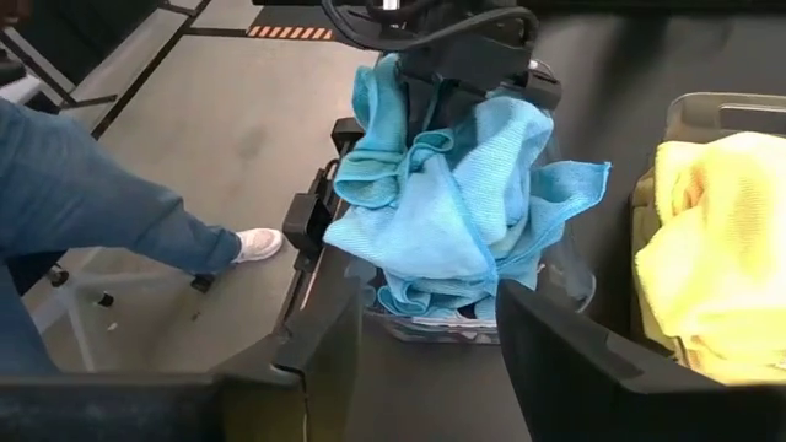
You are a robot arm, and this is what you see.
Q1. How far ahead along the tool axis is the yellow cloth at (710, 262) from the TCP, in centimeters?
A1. 12.0 cm

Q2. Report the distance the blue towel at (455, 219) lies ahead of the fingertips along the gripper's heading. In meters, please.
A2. 0.161 m

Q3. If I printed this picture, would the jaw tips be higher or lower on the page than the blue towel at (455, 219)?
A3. lower

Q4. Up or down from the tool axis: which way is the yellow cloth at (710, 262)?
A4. down

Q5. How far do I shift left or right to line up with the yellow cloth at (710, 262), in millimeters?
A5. right: 182 mm

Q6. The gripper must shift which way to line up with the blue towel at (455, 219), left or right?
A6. right

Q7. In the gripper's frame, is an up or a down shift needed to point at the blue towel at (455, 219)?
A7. down

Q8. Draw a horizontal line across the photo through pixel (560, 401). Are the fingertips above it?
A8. yes

